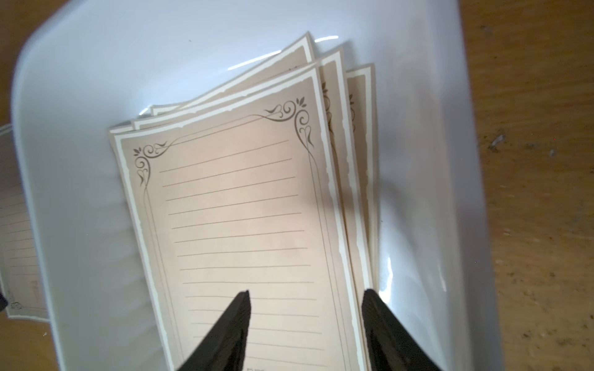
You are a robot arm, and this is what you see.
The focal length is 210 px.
[INFO] the shallow white plastic tray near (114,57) vert. offset from the tool axis, wrist cam: up 4 inches
[INFO] end effector approach offset of the shallow white plastic tray: 4 inches
[INFO] the shallow white plastic tray left-right offset relative to the gripper: left 5 inches
